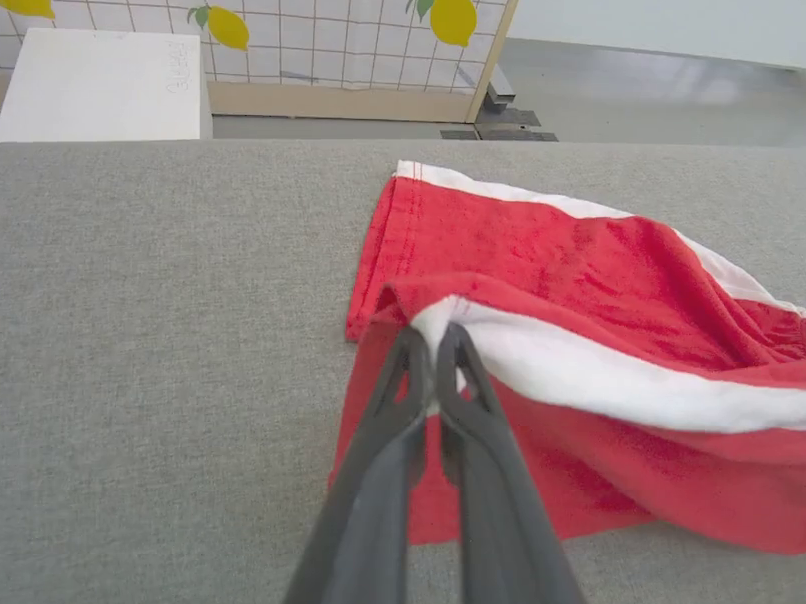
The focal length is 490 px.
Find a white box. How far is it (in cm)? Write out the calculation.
Position in the image: (108, 85)
Edge pixels: (9, 85), (204, 85)
Apparent size = 204 - 9 = 195 px
True size ≈ 23.0 cm
Distance from the camera = focal length · true size / apparent size = 490 · 23.0 / 195 = 57.8 cm
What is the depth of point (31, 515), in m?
0.178
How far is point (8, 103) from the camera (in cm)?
56.3
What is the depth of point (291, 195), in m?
0.297
